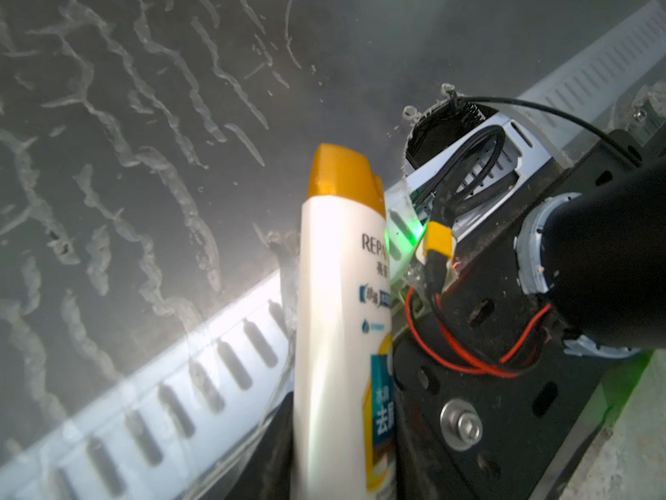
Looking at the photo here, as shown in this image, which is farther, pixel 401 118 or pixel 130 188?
pixel 401 118

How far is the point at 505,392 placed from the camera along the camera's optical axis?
0.379 ft

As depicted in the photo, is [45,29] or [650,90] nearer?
[45,29]

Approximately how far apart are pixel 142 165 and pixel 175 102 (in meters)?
0.033

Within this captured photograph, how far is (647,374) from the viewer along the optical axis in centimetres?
15.0

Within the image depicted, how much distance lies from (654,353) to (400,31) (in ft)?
0.762

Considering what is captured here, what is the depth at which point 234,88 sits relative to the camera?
14.2 cm

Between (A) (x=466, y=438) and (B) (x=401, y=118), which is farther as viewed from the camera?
(B) (x=401, y=118)

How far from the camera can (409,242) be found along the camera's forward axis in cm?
13.0

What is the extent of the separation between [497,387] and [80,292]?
16.7 cm

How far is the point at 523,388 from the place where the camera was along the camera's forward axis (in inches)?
4.63

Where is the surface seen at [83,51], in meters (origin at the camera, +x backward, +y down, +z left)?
(-0.130, -0.084, 0.113)

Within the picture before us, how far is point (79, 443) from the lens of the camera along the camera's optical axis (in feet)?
0.313

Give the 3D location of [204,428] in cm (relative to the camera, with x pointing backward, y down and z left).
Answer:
(-10.2, 5.9, 4.6)

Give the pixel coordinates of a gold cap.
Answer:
[345,177]

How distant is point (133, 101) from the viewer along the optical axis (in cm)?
12.9

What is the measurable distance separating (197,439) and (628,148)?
27.2 centimetres

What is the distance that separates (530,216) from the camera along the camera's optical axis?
13.1cm
